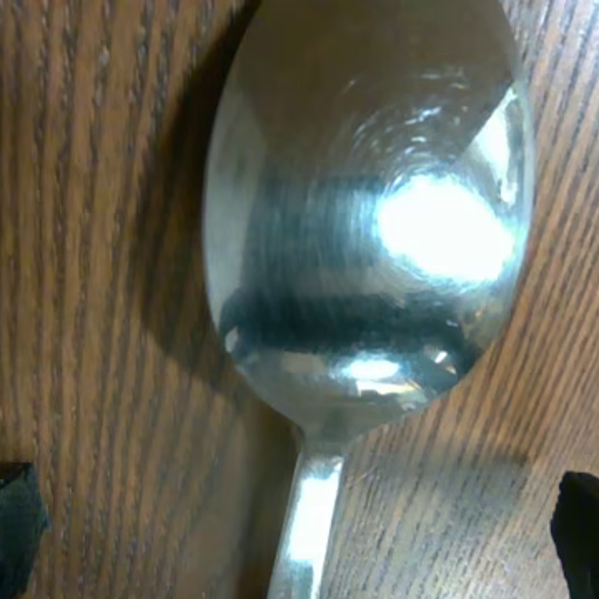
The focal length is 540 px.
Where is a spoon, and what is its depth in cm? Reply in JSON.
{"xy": [370, 168], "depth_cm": 6.7}
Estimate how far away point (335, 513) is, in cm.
10.3
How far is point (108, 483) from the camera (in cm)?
9.7
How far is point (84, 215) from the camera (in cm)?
7.8
